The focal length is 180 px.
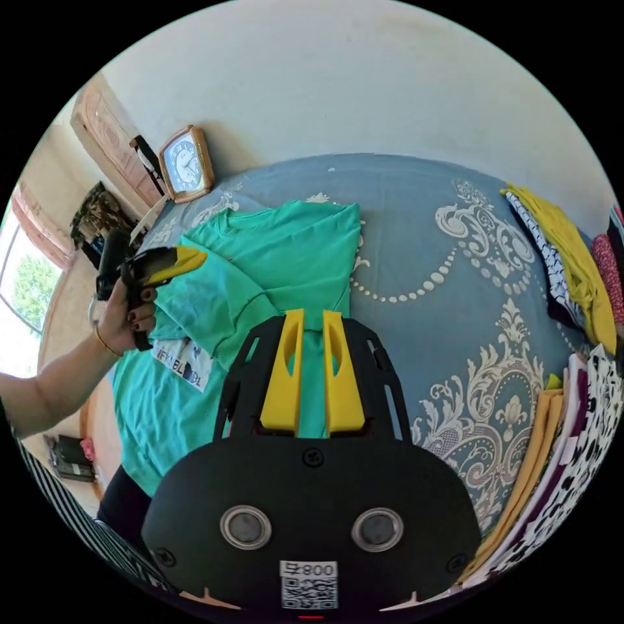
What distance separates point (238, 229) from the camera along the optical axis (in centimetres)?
37.5

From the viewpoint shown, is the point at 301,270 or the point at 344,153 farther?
the point at 344,153

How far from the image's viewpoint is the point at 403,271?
0.777ft

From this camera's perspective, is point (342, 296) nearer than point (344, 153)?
Yes

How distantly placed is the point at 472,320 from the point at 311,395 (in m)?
0.224

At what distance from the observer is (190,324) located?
0.905ft

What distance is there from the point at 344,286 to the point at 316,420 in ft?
0.545

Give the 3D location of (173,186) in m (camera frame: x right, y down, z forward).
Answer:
(-0.721, -0.666, 0.616)

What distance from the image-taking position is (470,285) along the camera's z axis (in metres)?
0.199

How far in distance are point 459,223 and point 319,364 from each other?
0.344 meters

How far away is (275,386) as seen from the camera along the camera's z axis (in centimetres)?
7.1

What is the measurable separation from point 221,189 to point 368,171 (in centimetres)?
55.4

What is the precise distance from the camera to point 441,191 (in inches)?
11.10

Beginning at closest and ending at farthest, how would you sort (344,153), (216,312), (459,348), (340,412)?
(340,412) → (459,348) → (216,312) → (344,153)

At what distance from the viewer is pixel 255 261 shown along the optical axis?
1.011 ft

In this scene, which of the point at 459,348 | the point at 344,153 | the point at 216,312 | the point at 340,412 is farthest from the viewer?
the point at 344,153

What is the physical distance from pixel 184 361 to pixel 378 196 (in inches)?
19.05

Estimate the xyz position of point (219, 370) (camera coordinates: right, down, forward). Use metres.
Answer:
(-0.137, 0.077, 0.234)

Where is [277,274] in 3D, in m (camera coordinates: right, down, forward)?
(-0.059, -0.067, 0.281)

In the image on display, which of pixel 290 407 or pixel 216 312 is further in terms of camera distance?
pixel 216 312

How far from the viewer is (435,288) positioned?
0.699ft

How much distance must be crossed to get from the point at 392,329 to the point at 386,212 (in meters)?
0.226

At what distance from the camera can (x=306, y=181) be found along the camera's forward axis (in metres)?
0.401
